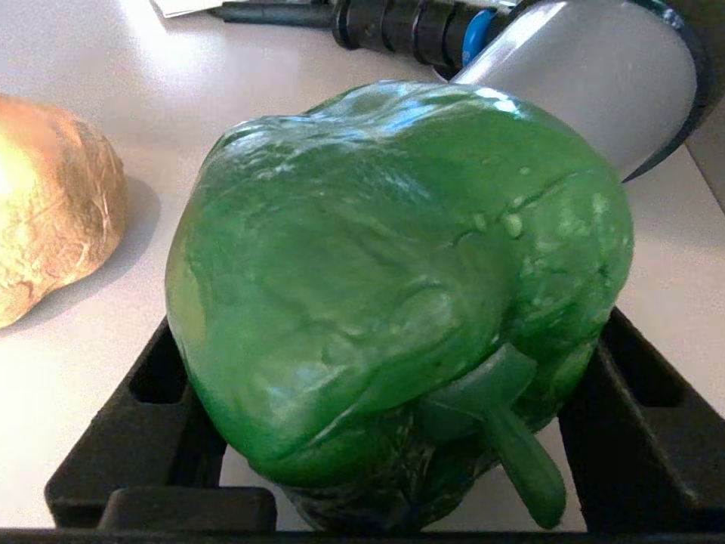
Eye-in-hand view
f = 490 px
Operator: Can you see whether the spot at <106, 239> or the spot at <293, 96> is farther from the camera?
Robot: the spot at <293, 96>
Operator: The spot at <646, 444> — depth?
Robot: 7.3 centimeters
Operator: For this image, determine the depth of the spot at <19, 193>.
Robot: 11.6 centimeters
